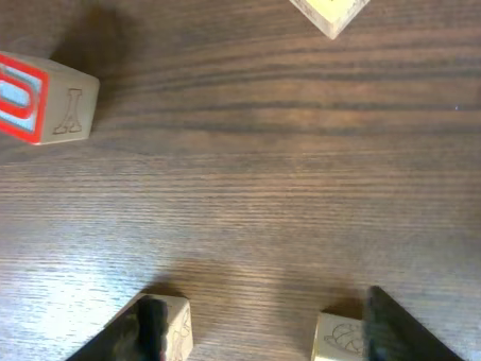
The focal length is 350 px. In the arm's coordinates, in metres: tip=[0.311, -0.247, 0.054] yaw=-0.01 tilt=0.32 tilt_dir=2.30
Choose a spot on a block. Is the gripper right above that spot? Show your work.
Block: pixel (40, 95)
Going straight down, the gripper lands at: (281, 238)
Offset right in the picture ≈ -0.092 m
Offset up in the picture ≈ 0.060 m
Picture right, in the arm's axes = (cos(yaw), sin(yaw)) = (cos(-0.01), sin(-0.01)) = (1.000, -0.010)
Picture up, in the arm's axes = (-sin(yaw), cos(yaw)) = (0.010, 1.000)
Move = offset right × picture right + offset up × picture up = -0.092 × (1.000, -0.010) + 0.060 × (0.010, 1.000) = (-0.091, 0.061) m
Goal = tip + move = (0.311, -0.247) + (-0.091, 0.061) = (0.220, -0.186) m
Distance to move = √((-0.091)² + 0.061²) = 0.110 m
Lined up (within 0.02 m)? 0.110 ≥ 0.02, so no
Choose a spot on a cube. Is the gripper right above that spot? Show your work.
Cube: pixel (340, 341)
Going straight down, the gripper lands at: (281, 238)
Offset right in the picture ≈ 0.028 m
Offset up in the picture ≈ -0.040 m
Picture right, in the arm's axes = (cos(yaw), sin(yaw)) = (cos(-0.01), sin(-0.01)) = (1.000, -0.010)
Picture up, in the arm's axes = (-sin(yaw), cos(yaw)) = (0.010, 1.000)
Move = offset right × picture right + offset up × picture up = 0.028 × (1.000, -0.010) + (-0.040) × (0.010, 1.000) = (0.028, -0.040) m
Goal = tip + move = (0.311, -0.247) + (0.028, -0.040) = (0.339, -0.287) m
Distance to move = √(0.028² + (-0.040)²) = 0.049 m
Lined up (within 0.02 m)? 0.049 ≥ 0.02, so no
